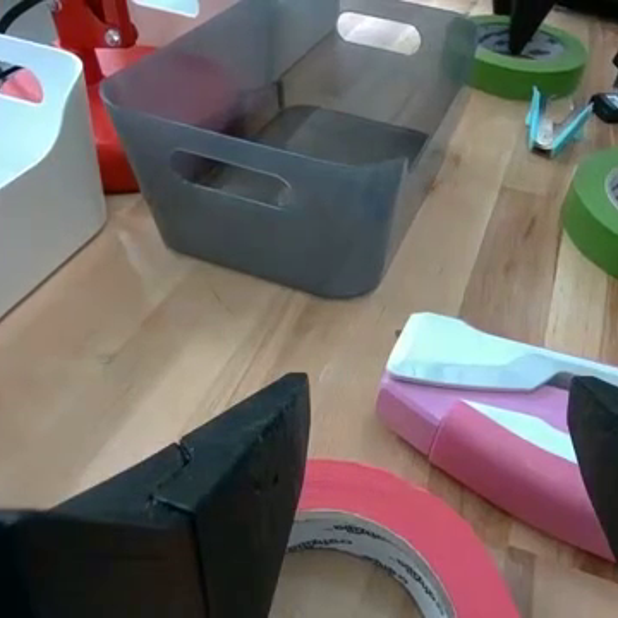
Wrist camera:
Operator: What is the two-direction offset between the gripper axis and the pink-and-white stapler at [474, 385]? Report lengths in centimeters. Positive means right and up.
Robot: 2.0, -4.0
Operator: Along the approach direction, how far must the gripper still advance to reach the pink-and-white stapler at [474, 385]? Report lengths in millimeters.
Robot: 88
